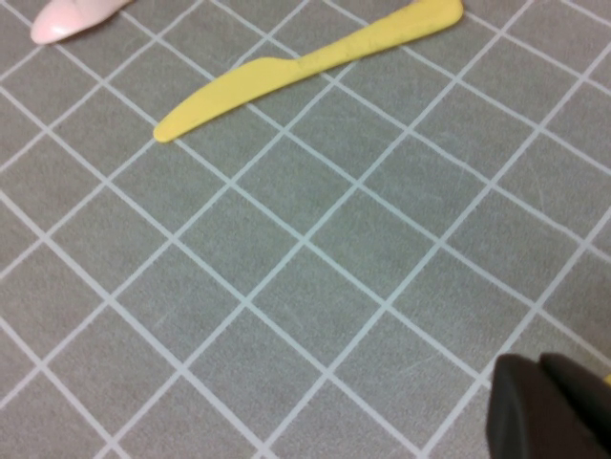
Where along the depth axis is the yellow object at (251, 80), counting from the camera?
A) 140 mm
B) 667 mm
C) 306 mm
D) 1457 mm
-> C
